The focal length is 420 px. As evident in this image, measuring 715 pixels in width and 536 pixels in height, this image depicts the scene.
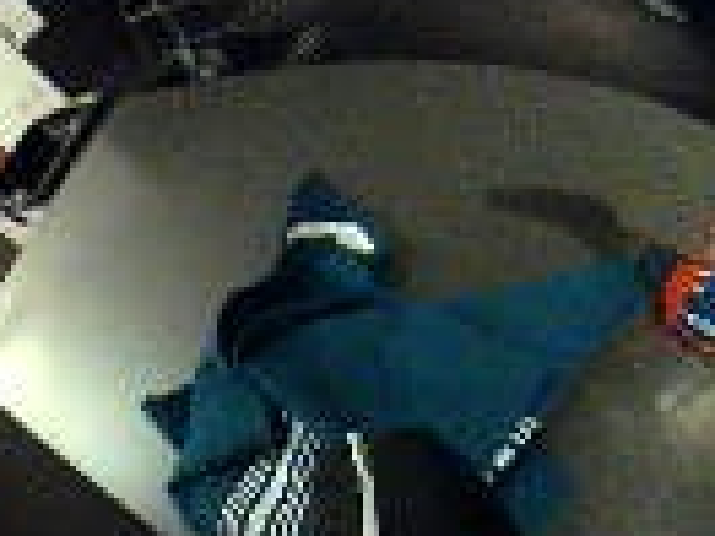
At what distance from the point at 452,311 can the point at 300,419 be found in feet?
0.492

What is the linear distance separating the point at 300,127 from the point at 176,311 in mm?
288

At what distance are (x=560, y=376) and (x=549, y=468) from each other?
0.065m

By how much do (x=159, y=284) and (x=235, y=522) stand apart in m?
0.302

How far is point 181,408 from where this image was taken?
343 mm

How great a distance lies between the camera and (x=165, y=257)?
0.484m

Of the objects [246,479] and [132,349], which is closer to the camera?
[246,479]

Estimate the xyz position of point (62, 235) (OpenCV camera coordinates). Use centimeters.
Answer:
(-46.8, -7.9, 58.5)

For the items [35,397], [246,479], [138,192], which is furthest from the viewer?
[138,192]

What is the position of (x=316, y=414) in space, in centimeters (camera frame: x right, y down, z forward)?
(-2.6, 10.4, 29.5)

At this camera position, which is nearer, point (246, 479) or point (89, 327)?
point (246, 479)

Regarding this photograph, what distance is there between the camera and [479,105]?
50.2cm

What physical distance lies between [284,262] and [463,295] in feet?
0.515

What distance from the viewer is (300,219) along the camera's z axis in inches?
17.10

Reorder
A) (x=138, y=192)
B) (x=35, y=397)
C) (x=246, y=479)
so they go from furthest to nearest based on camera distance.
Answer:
(x=138, y=192) > (x=35, y=397) > (x=246, y=479)

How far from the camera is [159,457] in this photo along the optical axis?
33.2cm

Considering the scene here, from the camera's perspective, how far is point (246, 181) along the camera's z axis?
0.522m

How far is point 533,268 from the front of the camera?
1.231ft

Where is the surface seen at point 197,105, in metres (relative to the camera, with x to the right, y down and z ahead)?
(-0.241, -0.282, 0.667)

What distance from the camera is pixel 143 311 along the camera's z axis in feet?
1.453

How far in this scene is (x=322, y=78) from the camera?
1.984 ft

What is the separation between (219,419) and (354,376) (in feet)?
0.383

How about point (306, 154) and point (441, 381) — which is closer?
point (441, 381)
